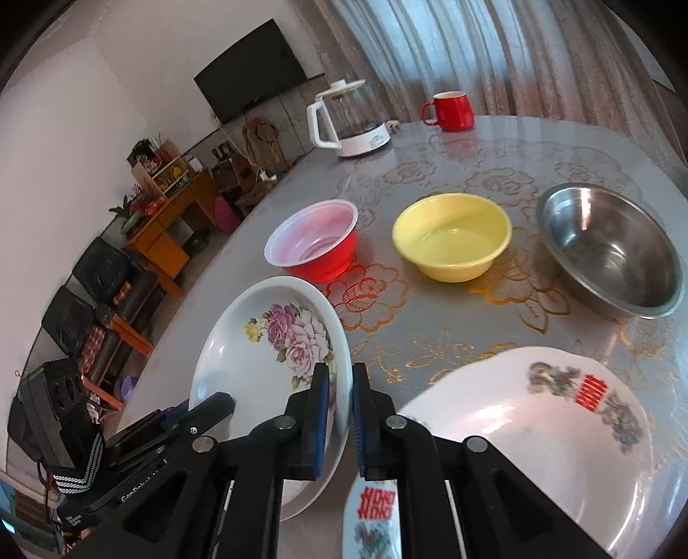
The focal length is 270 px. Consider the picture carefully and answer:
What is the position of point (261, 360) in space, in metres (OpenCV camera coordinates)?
(-0.053, 0.042, 0.173)

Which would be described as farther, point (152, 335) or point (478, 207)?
point (152, 335)

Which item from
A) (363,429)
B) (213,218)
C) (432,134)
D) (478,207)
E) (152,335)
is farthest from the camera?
(213,218)

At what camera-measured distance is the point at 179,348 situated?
0.34m

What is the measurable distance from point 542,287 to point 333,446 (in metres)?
0.22

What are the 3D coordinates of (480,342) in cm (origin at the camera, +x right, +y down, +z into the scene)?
(11.4, 3.4, 18.7)

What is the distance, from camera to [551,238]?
15.4 centimetres

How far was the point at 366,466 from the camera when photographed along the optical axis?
0.06 m

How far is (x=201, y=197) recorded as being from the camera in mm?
2477

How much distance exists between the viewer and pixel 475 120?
47.2cm

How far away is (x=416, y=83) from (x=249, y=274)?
162.4 centimetres

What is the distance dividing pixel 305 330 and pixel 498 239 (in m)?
0.19

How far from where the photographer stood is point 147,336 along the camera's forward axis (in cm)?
217.2

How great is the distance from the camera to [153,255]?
211.0 centimetres

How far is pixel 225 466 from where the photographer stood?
0.198 ft

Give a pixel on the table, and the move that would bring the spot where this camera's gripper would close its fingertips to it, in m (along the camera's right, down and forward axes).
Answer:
[430, 327], offset (0.078, -0.013, 0.086)

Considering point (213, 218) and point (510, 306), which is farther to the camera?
point (213, 218)

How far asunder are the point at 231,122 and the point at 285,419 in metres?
2.63
